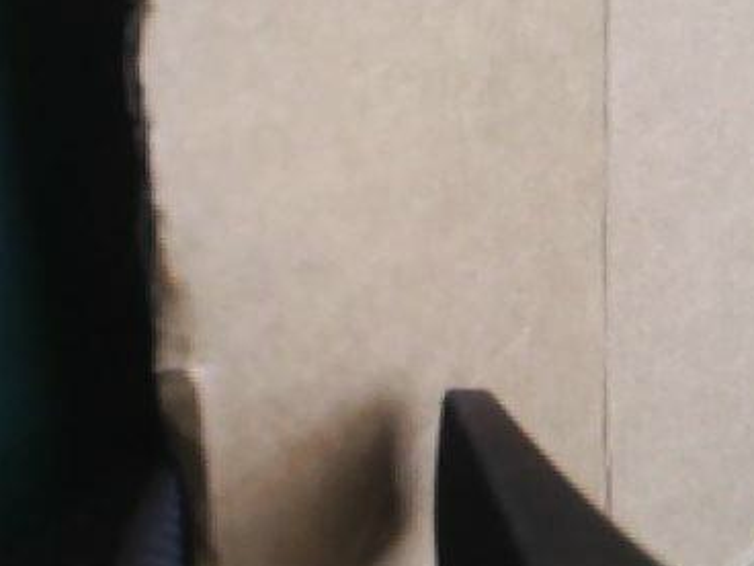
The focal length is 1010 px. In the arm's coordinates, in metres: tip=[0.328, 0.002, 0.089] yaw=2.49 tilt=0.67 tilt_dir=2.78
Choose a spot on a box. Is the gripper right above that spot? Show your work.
Box: at (365, 70)
Spot straight below the gripper: (307, 455)
Error right in the image ≈ 0.013 m
Error up in the image ≈ 0.045 m
Image right, in the arm's axes = (cos(yaw), sin(yaw)) = (cos(2.49), sin(2.49)) = (-0.795, 0.606)
Image up, in the arm's axes = (-sin(yaw), cos(yaw)) = (-0.606, -0.795)
Move = error right × image right + error up × image up = 0.013 × (-0.795, 0.606) + 0.045 × (-0.606, -0.795) = (-0.038, -0.028) m
Goal = tip + move = (0.328, 0.002) + (-0.038, -0.028) = (0.290, -0.026) m
Length of the move = √((-0.038)² + (-0.028)²) = 0.047 m
Lined up (within 0.02 m)? 0.047 ≥ 0.02, so no
